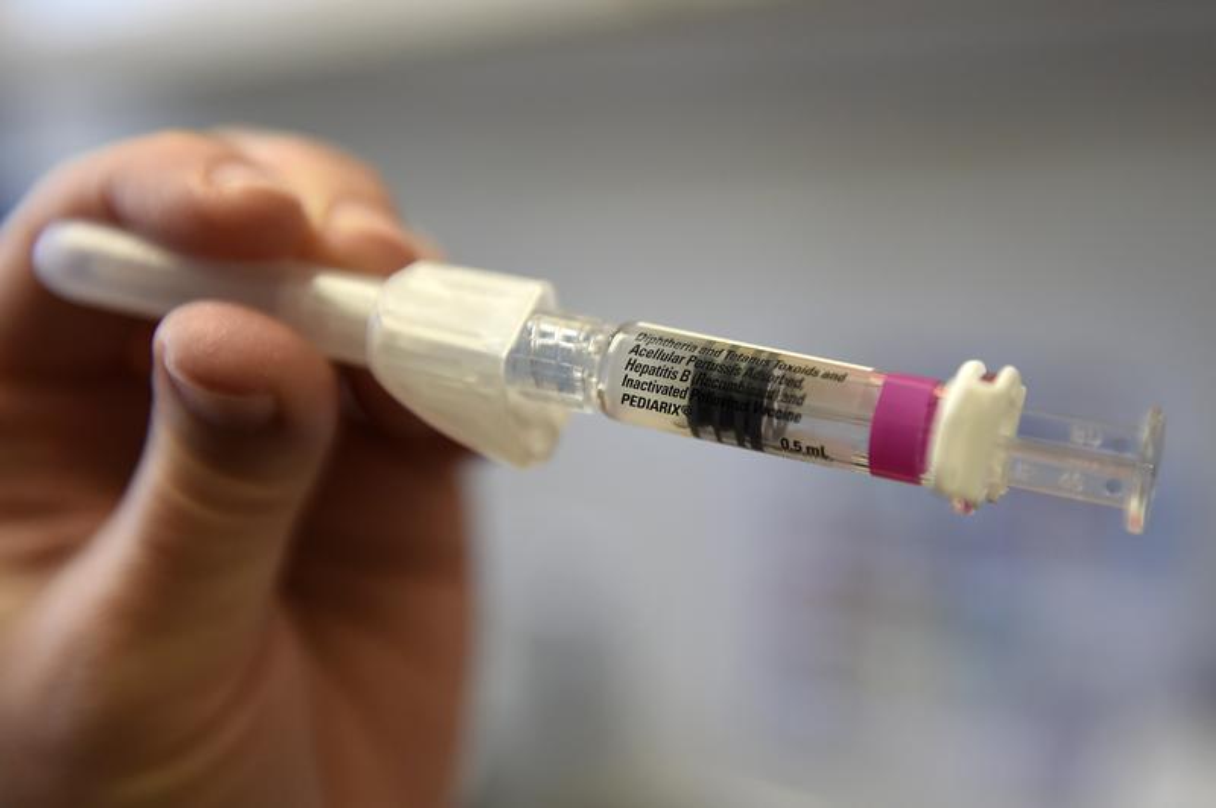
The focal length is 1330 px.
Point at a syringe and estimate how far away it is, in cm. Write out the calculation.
Pixel: (627, 374)
Edge pixels: (41, 260), (1151, 473)
Size in pixels = sqrt((1151 - 41)^2 + (473 - 260)^2) = 1130 px
Real size ≈ 10.7 cm
Depth = focal length * real size / size in pixels = 1330 * 10.7 / 1130 = 12.6 cm
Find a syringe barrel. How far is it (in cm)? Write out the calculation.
Pixel: (703, 386)
Edge pixels: (514, 350), (921, 453)
Size in pixels = sqrt((921 - 514)^2 + (453 - 350)^2) = 420 px
Real size ≈ 3.9 cm
Depth = focal length * real size / size in pixels = 1330 * 3.9 / 420 = 12.3 cm
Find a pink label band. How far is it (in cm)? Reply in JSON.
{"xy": [903, 427], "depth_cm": 11.4}
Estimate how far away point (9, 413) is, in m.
0.152
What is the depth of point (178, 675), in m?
0.134
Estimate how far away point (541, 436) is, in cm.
13.1
